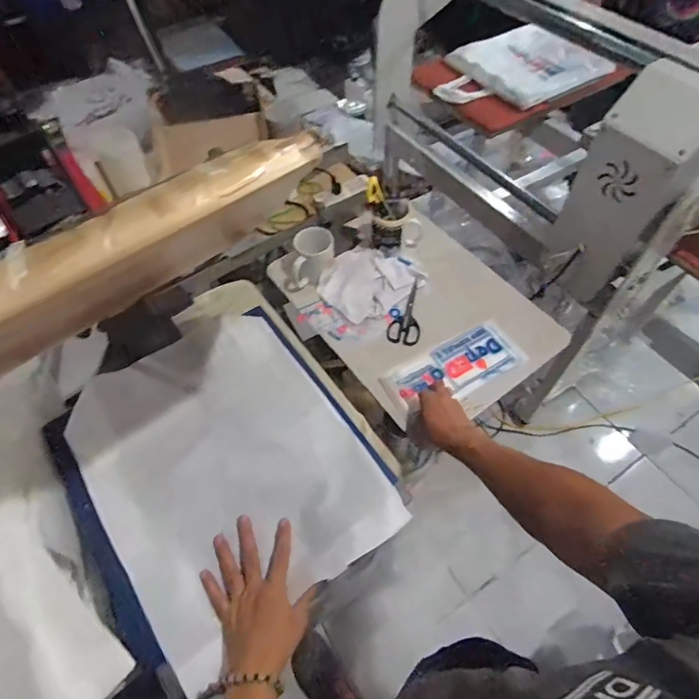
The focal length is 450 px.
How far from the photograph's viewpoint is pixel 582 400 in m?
1.542

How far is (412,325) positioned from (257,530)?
1.641 feet

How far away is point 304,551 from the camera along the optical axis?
0.587 metres

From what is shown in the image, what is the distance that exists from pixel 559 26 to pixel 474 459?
1.054 meters

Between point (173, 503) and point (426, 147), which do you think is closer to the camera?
point (173, 503)

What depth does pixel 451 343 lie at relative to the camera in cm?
90.2

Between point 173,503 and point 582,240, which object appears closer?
point 173,503

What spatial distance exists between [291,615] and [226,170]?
484mm

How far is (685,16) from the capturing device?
4.708 ft

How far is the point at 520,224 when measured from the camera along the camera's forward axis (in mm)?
1139

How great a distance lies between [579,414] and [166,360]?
1.388m

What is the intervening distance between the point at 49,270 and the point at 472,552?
1354 millimetres

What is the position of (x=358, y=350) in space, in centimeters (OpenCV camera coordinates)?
(1.8, 0.2, 89.7)

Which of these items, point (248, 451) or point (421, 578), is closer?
point (248, 451)

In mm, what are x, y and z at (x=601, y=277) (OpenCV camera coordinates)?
(570, -164, 1028)

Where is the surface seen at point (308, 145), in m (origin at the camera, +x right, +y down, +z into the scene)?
(-0.032, -0.158, 0.353)

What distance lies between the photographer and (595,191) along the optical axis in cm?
90.4

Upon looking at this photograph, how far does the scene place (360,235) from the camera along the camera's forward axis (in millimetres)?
1061

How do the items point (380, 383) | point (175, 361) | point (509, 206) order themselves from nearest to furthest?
point (175, 361) < point (380, 383) < point (509, 206)

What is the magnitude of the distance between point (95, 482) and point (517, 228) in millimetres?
1066

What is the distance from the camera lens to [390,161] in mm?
1501

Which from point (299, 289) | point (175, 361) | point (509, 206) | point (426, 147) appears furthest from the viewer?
point (426, 147)

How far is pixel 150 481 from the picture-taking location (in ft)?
2.081
